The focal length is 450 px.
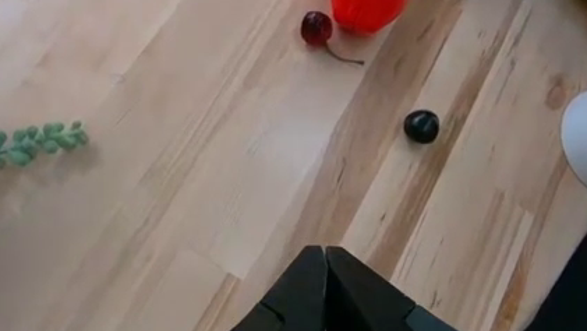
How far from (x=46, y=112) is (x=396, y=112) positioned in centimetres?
23.7

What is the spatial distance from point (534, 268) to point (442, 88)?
0.158m

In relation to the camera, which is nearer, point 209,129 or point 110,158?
point 110,158

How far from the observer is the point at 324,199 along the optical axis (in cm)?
31.0

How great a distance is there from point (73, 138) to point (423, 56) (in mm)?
260

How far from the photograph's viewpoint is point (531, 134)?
1.230 ft

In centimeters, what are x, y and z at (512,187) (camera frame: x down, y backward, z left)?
(1.8, -35.7, -17.3)

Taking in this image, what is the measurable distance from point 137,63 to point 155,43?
18 mm

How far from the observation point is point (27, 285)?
24.7 cm

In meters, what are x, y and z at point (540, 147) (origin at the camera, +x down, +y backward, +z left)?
(-0.015, -0.375, -0.204)

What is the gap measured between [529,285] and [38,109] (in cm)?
36.5

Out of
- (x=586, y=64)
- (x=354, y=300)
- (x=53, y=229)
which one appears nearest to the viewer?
(x=354, y=300)

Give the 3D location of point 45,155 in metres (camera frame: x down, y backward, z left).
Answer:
(-0.006, -0.265, 0.147)

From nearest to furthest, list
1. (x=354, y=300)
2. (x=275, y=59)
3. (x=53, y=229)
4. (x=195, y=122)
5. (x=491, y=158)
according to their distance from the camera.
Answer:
1. (x=354, y=300)
2. (x=53, y=229)
3. (x=195, y=122)
4. (x=275, y=59)
5. (x=491, y=158)

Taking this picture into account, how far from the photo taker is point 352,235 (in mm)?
310

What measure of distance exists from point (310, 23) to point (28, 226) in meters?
0.220

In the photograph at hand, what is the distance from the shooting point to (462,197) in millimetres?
342

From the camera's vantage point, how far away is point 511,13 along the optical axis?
397mm

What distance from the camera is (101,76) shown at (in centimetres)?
28.5

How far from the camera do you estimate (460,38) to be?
1.229ft

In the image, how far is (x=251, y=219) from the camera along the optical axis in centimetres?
29.3

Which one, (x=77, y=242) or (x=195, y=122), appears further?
(x=195, y=122)

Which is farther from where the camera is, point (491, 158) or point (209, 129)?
point (491, 158)
